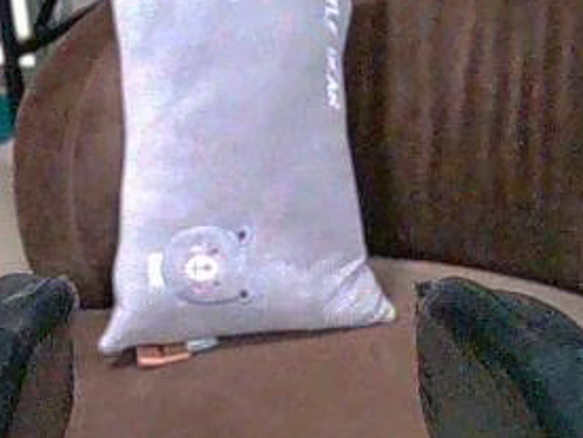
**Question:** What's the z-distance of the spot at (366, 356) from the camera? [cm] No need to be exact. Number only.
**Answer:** 79

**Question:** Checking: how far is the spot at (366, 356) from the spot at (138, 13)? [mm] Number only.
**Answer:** 379

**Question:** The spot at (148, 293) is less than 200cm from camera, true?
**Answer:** Yes

